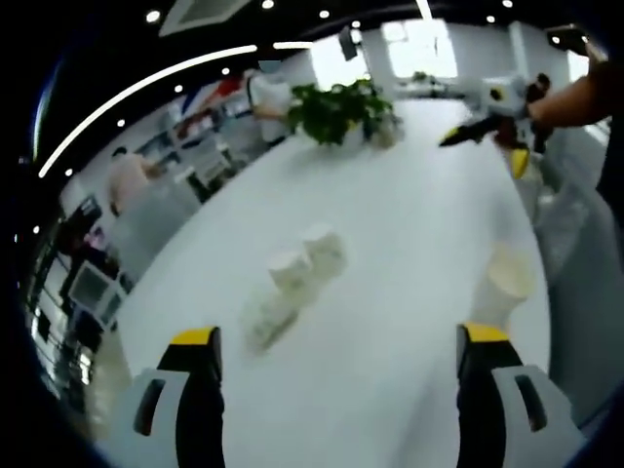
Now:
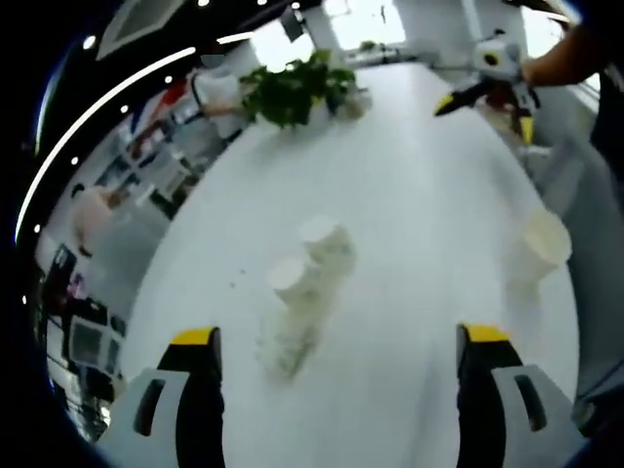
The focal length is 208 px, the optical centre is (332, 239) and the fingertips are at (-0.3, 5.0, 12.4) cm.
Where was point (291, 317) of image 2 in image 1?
[279, 298]
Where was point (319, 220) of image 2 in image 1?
[320, 226]
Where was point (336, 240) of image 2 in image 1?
[328, 244]
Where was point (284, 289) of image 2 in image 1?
[276, 270]
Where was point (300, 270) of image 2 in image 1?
[293, 260]
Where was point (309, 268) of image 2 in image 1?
[300, 260]
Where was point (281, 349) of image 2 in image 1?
[261, 318]
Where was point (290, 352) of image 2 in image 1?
[268, 323]
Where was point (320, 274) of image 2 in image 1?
[309, 268]
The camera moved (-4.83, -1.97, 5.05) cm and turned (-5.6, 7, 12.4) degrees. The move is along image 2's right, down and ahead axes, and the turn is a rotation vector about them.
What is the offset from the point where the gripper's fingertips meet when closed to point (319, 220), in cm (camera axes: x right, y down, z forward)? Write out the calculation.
Same point in image 1: (320, 226)
Lens distortion: small
Corrected for the turn = (320, 226) rotated by (5.6, -7, -12.4) degrees = (289, 211)
Parallax in x = 289 - 319 = -30 px
Pixels from centre = 289 - 332 = -43 px
Depth = (focal length × move right - pixels from centre × move ahead) / parallax = (208 × (-4.83) - (-43) × 5.05) / (-30) = (-1004.64 - (-217.15)) / (-30) = -787.49 / (-30) = 26.2 cm
Right of the camera = (x - centre x) × depth / focal length = (319 - 332) × 26.2 / 208 = -1.6 cm
Down from the camera = (y - centre y) × depth / focal length = (220 - 239) × 26.2 / 208 = -2.4 cm
From the fingertips = (right, down, depth) - fingertips = (-1.6, -2.4, 26.2) - (-0.3, 5.0, 12.4) = (-1.3, -7.4, 13.8) cm
Between the fingers? no
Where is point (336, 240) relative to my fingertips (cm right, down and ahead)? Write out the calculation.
Same point in image 1: (328, 244)
Lens distortion: small
Corrected for the turn = (328, 244) rotated by (5.6, -7, -12.4) degrees = (302, 227)
Parallax in x = 302 - 336 = -34 px
Pixels from centre = 302 - 332 = -30 px
Depth = (focal length × move right - pixels from centre × move ahead) / parallax = (208 × (-4.83) - (-30) × 5.05) / (-34) = (-1004.64 - (-151.5)) / (-34) = -853.14 / (-34) = 25.1 cm
Right of the camera = (x - centre x) × depth / focal length = (336 - 332) × 25.1 / 208 = 0.5 cm
Down from the camera = (y - centre y) × depth / focal length = (240 - 239) × 25.1 / 208 = 0.1 cm
From the fingertips = (right, down, depth) - fingertips = (0.5, 0.1, 25.1) - (-0.3, 5.0, 12.4) = (0.8, -4.9, 12.7) cm
Between the fingers? no
